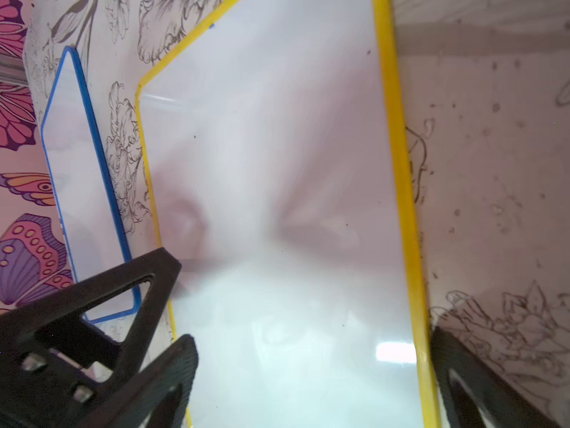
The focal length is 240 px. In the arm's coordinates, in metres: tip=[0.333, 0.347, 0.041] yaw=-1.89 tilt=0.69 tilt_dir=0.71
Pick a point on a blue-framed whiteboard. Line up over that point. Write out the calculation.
Blue-framed whiteboard: pixel (72, 144)
Going straight down, the gripper lands at: (349, 315)
Error right in the picture ≈ -0.391 m
Error up in the picture ≈ 0.102 m
Picture right, in the arm's axes = (cos(yaw), sin(yaw)) = (cos(-1.89), sin(-1.89)) = (-0.314, -0.949)
Picture up, in the arm's axes = (-sin(yaw), cos(yaw)) = (0.949, -0.314)
Move = error right × picture right + error up × picture up = -0.391 × (-0.314, -0.949) + 0.102 × (0.949, -0.314) = (0.220, 0.339) m
New position = tip + move = (0.333, 0.347) + (0.220, 0.339) = (0.553, 0.686) m
Distance to move = √(0.220² + 0.339²) = 0.404 m
Lined up before moving (within 0.02 m)? 0.404 ≥ 0.02, so no
